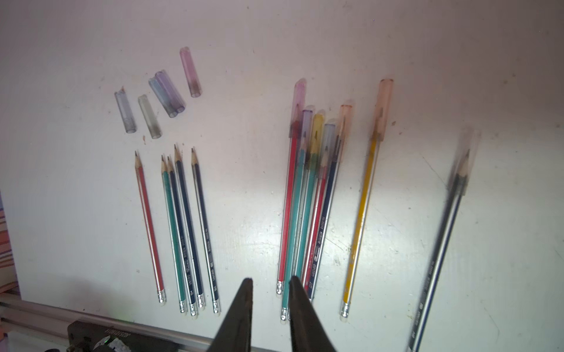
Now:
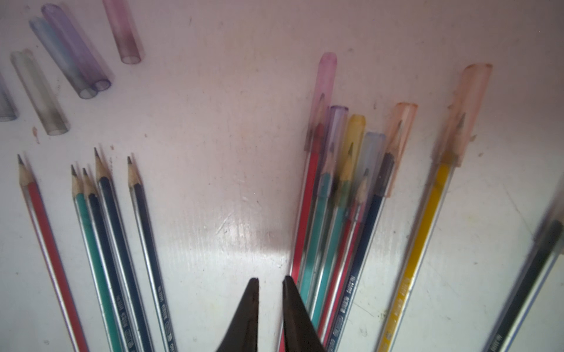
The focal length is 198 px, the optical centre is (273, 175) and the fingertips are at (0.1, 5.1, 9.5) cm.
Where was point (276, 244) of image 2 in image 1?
[275, 198]
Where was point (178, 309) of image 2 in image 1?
[217, 246]
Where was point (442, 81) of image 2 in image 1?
[367, 90]
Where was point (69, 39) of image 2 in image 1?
[165, 87]
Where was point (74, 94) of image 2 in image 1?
[166, 115]
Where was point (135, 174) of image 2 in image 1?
[195, 158]
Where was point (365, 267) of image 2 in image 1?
[332, 211]
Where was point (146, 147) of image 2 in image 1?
[201, 142]
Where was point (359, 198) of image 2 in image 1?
[322, 164]
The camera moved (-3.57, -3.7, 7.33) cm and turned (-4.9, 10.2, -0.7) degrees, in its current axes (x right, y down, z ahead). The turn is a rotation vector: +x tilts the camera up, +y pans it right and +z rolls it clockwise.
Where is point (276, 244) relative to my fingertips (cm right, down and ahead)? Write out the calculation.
Same point in image 1: (275, 198)
Lens distortion: small
Without the rotation = (275, 198) rotated by (4.9, -10.2, 0.7) degrees = (239, 181)
Shift in y = 181 - 244 = -63 px
Pixels from centre = 181 - 175 = 6 px
Depth = (focal length · move down - pixels from centre · move ahead) / shift = (198 · (-3.7) - 6 · 7.33) / (-63) = (-732.6 - 43.98) / (-63) = -776.58 / (-63) = 12.3 cm
Right of the camera ≈ 0.2 cm
Down from the camera ≈ 4.0 cm
From the fingertips = (right, down, depth) - fingertips = (0.2, 4.0, 12.3) - (0.1, 5.1, 9.5) = (0.1, -1.1, 2.8) cm
Between the fingers? no
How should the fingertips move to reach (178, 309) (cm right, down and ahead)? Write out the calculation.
Same point in image 1: (217, 246)
Lens distortion: small
Without the rotation = (217, 246) rotated by (4.9, -10.2, 0.7) degrees = (178, 231)
Shift in y = 231 - 309 = -78 px
Pixels from centre = 231 - 175 = 56 px
Depth = (focal length · move down - pixels from centre · move ahead) / shift = (198 · (-3.7) - 56 · 7.33) / (-78) = (-732.6 - 410.48) / (-78) = -1143.08 / (-78) = 14.7 cm
Right of the camera ≈ -7.0 cm
Down from the camera ≈ 9.4 cm
From the fingertips = (right, down, depth) - fingertips = (-7.0, 9.4, 14.7) - (0.1, 5.1, 9.5) = (-7.1, 4.3, 5.2) cm
Between the fingers? no
